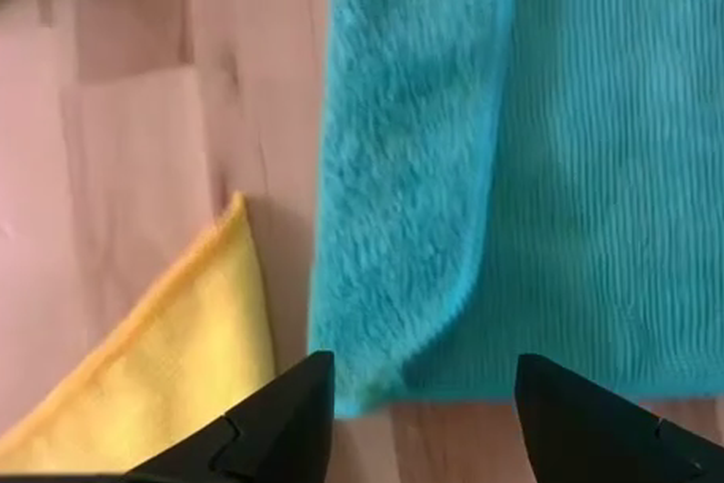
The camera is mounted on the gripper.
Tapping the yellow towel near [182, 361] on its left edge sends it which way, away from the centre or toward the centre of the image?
Toward the centre.
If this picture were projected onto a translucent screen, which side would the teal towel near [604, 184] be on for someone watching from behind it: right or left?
Left.
